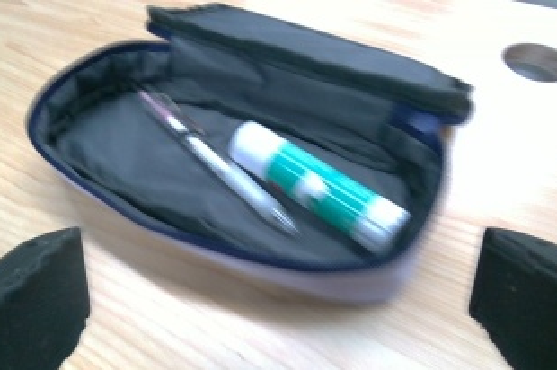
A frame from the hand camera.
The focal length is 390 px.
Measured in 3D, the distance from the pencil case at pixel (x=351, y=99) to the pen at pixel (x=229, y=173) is 8cm.
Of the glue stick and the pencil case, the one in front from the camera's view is the glue stick.
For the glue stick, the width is 2cm.
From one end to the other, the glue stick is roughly 10cm.
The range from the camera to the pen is 22cm.
